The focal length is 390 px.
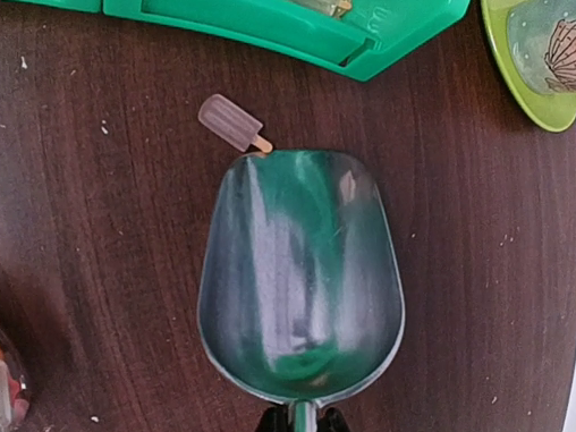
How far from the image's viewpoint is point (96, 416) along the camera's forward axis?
14.7cm

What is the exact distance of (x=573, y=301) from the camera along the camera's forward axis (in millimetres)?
306

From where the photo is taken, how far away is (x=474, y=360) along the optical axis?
0.796 ft

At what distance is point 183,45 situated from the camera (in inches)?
5.99

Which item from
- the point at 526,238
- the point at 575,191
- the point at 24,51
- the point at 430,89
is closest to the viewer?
the point at 24,51

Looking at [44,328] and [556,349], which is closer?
[44,328]

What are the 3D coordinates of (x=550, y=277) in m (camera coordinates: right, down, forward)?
(0.229, 0.053, 0.279)

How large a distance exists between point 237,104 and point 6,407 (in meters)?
0.156

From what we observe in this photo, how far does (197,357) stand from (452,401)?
0.190 m

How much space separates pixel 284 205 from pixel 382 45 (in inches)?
3.19

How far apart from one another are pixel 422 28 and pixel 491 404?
288 mm

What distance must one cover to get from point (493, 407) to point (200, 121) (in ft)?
1.014

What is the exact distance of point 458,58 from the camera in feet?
0.705

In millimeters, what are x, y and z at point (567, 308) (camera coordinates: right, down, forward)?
(274, 92, 302)

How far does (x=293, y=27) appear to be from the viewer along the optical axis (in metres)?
0.141

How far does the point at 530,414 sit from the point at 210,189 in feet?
1.212

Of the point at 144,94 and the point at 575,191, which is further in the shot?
the point at 575,191

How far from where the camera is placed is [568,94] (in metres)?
0.250

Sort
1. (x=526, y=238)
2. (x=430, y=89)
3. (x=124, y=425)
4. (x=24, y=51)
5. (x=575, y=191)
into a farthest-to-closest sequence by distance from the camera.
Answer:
(x=575, y=191), (x=526, y=238), (x=430, y=89), (x=124, y=425), (x=24, y=51)

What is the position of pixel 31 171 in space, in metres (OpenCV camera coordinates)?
(-0.104, -0.018, 0.132)

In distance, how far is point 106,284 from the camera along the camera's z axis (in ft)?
0.484

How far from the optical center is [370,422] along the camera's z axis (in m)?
0.209

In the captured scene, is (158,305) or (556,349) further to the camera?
(556,349)
